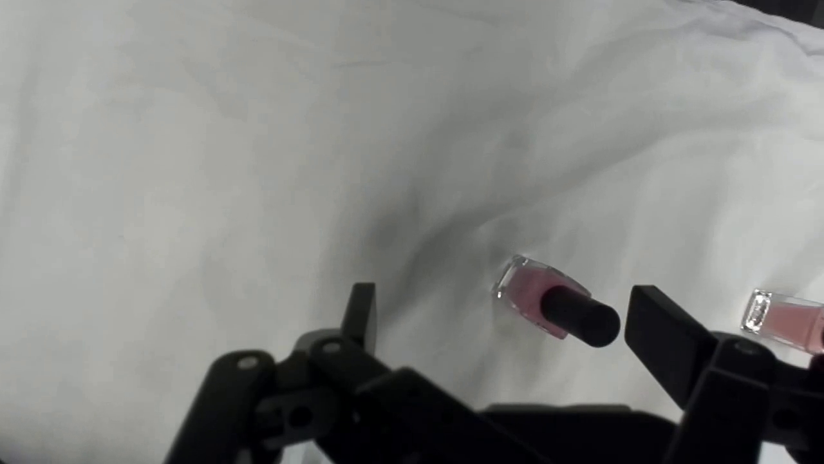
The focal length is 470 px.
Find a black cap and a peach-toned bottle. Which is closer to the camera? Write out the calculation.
Black cap: pixel (584, 317), depth ≈ 18.7 cm
Peach-toned bottle: pixel (787, 321), depth ≈ 26.0 cm
Depths: 18.7 < 26.0
Closer: black cap
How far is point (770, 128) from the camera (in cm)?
27.2
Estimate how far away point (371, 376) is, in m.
0.102
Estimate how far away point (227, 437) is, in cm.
8.5
